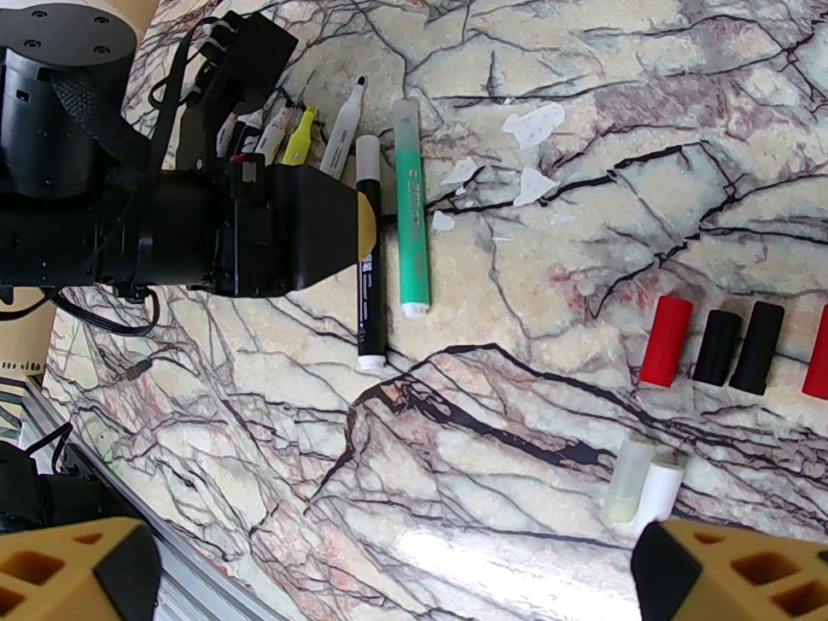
> If this picture were rotated 90 degrees counterclockwise, which of the white cap at pixel (x=370, y=361) or the green pen at pixel (x=407, y=121) would be further left?
The green pen
> Compared with the white cap at pixel (x=370, y=361), does the green pen at pixel (x=407, y=121) have more room between it and the photo's top edge?
No
> If the arm jogs its gripper a bit to the left in the camera image, does that move it away from or toward the yellow pen at pixel (x=301, y=133)?
Toward
> I want to add a text label beside the yellow pen at pixel (x=301, y=133) on its side facing the gripper. Should it go to the right or left of the yellow pen at pixel (x=301, y=133)?
Right
